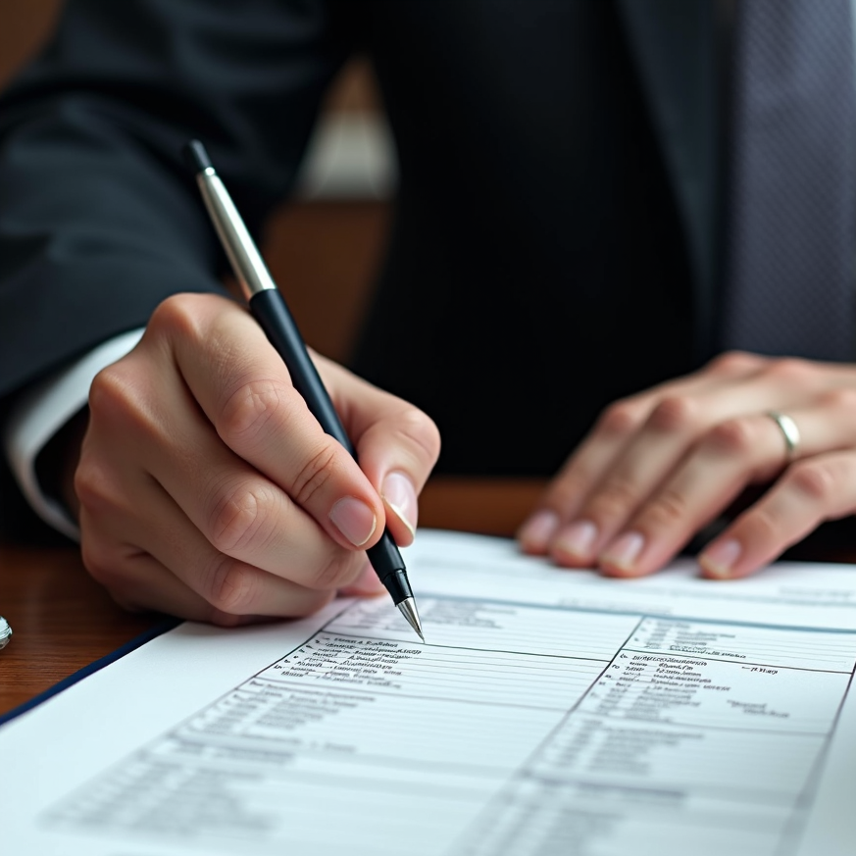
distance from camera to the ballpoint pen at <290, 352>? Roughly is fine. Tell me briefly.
Seen from the camera, the ballpoint pen at <290, 352> lies at a depth of 48 cm.
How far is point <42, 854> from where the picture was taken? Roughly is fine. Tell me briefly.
From the viewpoint of this photo, point <42, 854> is 35 cm away.
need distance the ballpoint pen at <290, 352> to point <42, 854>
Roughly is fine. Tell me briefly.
From the ballpoint pen at <290, 352> to point <42, 854> it is 18 cm.
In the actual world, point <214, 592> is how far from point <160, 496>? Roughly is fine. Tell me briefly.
The actual distance between point <214, 592> and point <160, 496> is close to 3 cm.
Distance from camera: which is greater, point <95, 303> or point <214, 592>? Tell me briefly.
Measured from the camera, the farther of point <95, 303> and point <214, 592> is point <95, 303>.
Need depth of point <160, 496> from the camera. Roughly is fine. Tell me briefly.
Seen from the camera, point <160, 496> lies at a depth of 47 cm.
